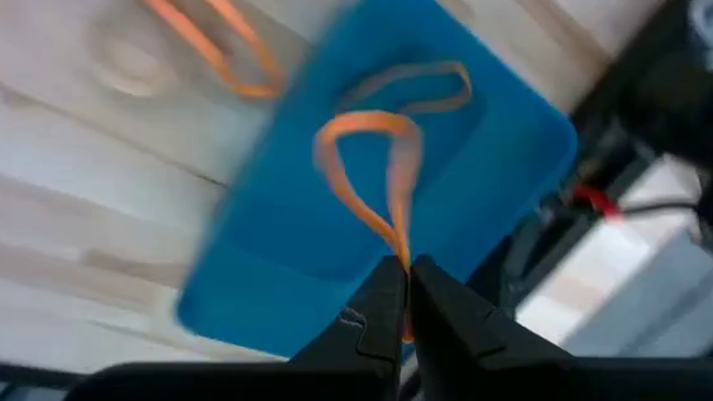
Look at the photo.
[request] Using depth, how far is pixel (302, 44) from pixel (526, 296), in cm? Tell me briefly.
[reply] I'd say 24.2cm.
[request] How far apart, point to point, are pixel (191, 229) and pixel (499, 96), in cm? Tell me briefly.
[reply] About 20.2cm.
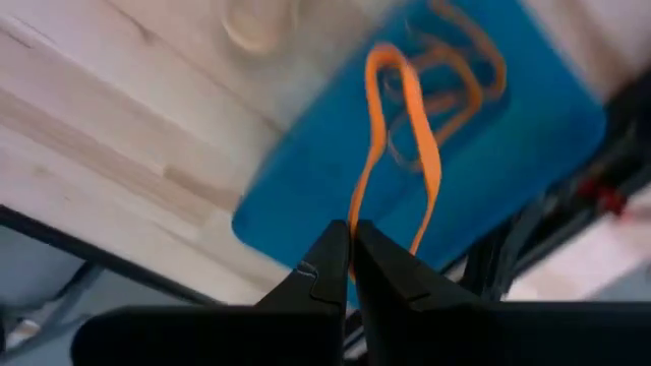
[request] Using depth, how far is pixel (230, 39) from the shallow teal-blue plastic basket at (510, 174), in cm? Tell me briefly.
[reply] I'd say 19.3cm.
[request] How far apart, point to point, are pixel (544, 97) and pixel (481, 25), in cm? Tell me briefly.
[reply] About 6.5cm.
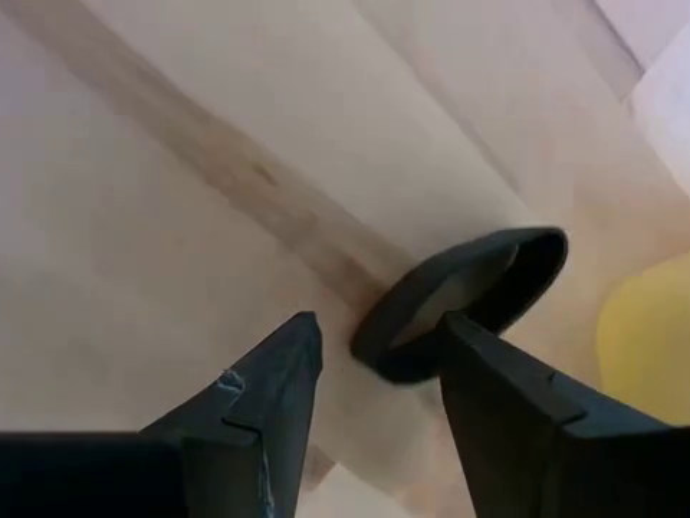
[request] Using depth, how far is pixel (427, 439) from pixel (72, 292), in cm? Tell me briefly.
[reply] I'd say 10.2cm.
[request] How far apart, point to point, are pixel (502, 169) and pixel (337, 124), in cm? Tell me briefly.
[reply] About 5.0cm.
